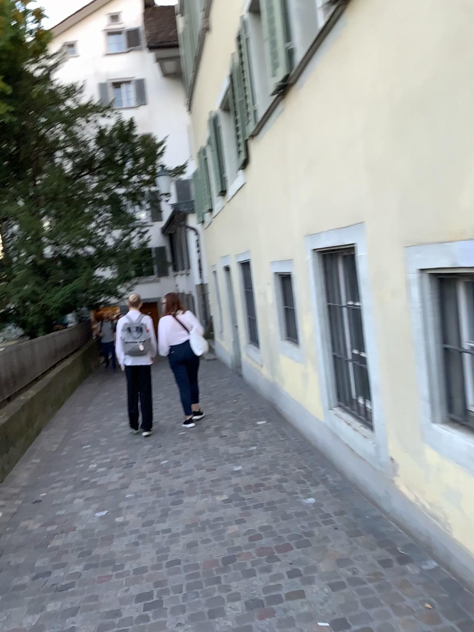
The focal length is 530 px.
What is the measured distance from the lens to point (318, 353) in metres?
4.52

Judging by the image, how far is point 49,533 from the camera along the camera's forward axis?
12.6 ft

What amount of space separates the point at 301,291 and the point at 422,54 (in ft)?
8.91

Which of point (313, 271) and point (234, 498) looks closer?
point (234, 498)

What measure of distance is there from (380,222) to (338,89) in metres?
1.02

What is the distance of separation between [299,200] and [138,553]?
2970 mm

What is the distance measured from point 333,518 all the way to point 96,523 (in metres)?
1.74

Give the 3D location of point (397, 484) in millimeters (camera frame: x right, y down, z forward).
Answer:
(961, 1040, 3127)

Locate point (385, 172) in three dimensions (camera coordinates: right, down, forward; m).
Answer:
(0.80, -0.73, 2.81)

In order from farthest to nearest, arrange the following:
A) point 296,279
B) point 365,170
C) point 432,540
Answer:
point 296,279, point 365,170, point 432,540

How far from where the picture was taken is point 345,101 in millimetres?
3256

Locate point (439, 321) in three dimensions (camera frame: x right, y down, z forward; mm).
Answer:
(1001, 58, 2586)

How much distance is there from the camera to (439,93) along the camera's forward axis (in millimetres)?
2219

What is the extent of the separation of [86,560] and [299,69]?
3904 millimetres

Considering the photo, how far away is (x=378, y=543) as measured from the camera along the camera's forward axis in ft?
9.78

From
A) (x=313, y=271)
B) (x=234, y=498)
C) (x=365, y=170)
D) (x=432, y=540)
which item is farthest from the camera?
(x=313, y=271)

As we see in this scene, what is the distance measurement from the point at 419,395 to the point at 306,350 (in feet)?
7.18

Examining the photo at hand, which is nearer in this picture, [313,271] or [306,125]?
[306,125]

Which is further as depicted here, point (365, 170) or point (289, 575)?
point (365, 170)

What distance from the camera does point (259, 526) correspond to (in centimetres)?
344

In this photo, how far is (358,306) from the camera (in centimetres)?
371

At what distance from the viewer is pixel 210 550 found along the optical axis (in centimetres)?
320

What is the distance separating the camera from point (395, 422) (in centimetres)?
310
